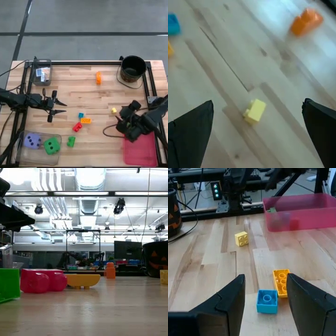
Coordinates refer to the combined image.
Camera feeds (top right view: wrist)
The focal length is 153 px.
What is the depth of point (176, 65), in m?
0.27
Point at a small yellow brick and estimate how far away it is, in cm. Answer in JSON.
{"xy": [255, 111], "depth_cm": 24.0}
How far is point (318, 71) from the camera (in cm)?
33.9
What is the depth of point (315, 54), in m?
0.36
